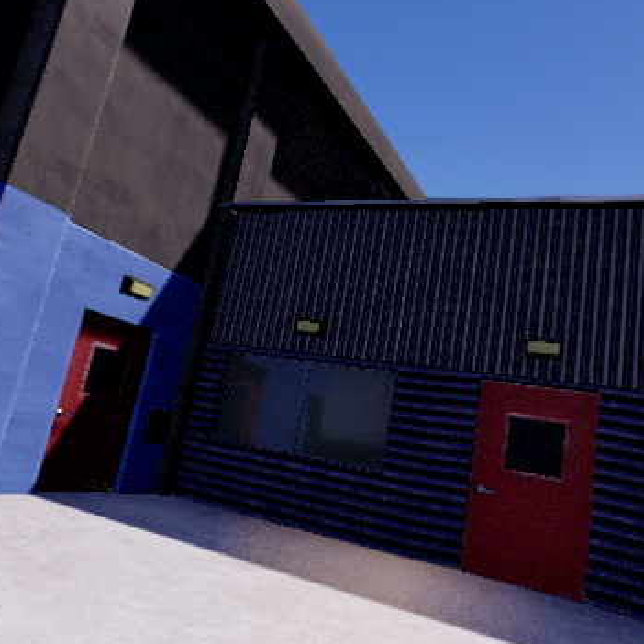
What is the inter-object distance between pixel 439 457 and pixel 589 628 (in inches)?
106

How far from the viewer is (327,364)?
925cm

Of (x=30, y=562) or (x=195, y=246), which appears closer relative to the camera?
(x=30, y=562)

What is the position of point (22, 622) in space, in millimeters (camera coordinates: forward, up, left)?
(3644, -1786, 1775)

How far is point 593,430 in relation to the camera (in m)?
7.37

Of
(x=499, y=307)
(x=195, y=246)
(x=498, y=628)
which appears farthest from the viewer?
(x=195, y=246)

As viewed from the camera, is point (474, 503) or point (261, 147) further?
point (261, 147)

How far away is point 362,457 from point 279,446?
141 centimetres

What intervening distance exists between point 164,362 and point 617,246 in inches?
276

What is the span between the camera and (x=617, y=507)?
6975 mm

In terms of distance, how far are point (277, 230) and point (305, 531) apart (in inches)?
193

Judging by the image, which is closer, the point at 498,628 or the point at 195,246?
the point at 498,628

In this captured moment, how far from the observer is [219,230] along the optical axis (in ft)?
34.5

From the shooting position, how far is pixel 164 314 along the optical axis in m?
9.61

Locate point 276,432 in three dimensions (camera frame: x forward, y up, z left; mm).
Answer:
(9393, -1721, 703)

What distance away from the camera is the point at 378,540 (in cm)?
814

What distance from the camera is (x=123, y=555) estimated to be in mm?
5590

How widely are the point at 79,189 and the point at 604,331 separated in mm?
7205

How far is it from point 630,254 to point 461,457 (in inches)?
138

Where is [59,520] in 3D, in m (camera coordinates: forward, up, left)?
(6.57, -2.14, 2.83)

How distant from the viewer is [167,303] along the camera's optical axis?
31.7 ft

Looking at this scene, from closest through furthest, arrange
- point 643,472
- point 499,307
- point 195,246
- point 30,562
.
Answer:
point 30,562 → point 643,472 → point 499,307 → point 195,246

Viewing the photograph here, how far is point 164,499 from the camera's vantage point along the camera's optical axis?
922 cm
